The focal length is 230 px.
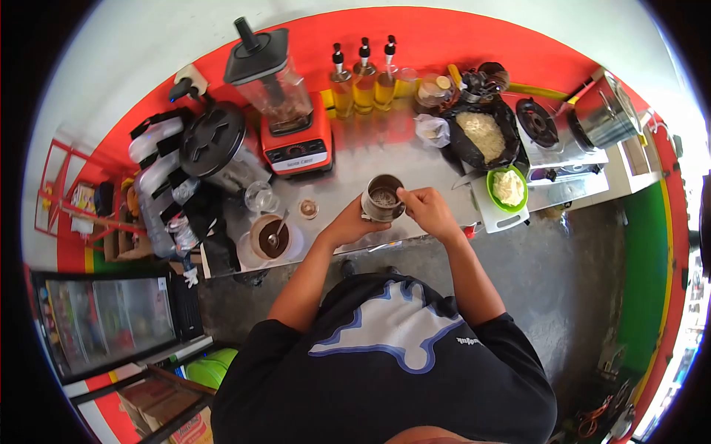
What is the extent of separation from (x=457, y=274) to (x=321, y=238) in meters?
0.276

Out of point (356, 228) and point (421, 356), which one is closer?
point (421, 356)

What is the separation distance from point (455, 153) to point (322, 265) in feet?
1.825

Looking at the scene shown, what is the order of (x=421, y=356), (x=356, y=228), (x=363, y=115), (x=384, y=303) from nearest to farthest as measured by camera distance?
(x=421, y=356) → (x=384, y=303) → (x=356, y=228) → (x=363, y=115)

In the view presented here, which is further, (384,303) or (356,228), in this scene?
(356,228)

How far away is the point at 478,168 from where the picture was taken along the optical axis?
658 millimetres

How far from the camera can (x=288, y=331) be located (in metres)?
0.340

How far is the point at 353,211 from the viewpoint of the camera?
1.539 ft

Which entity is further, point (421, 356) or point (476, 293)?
point (476, 293)

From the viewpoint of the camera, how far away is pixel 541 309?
1.325 m

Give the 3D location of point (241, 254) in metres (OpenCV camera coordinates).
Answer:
(-0.431, 0.100, 0.674)

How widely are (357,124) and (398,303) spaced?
2.225 ft

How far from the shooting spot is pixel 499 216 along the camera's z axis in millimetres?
684

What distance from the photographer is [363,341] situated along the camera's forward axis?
25.4 centimetres

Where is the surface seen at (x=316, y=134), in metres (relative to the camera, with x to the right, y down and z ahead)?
(-0.139, -0.236, 0.548)

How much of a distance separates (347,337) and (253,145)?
1.839 ft

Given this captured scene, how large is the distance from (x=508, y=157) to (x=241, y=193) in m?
0.834

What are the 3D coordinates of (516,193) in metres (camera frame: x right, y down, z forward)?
(0.470, -0.101, 0.614)

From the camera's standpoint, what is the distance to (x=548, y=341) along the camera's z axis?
1.309m

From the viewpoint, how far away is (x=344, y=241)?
1.479 ft

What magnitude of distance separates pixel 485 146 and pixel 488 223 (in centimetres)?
25.9

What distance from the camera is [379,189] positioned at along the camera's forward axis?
49.0 cm

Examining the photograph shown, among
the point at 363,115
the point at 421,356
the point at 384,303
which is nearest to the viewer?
the point at 421,356
